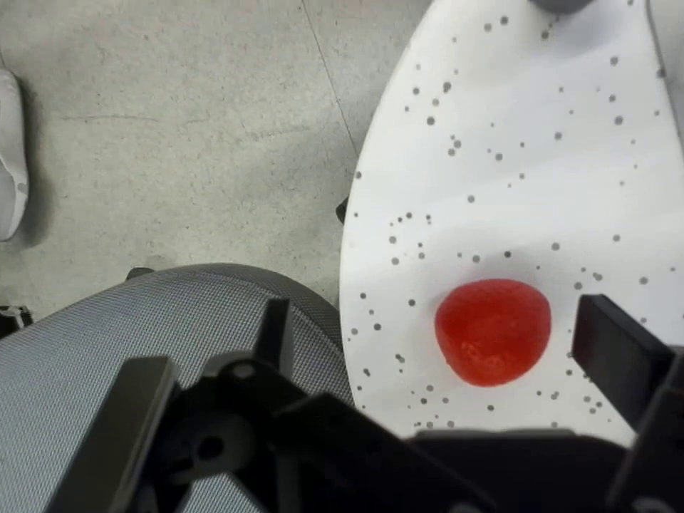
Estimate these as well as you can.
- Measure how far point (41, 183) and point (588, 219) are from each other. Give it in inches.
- 34.7 inches
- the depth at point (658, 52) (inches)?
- 7.7 inches
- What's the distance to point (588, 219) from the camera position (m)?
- 0.212 meters
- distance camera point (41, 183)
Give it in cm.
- 85.8 centimeters
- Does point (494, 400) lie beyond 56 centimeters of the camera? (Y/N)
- N
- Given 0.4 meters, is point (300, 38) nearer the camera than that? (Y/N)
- N
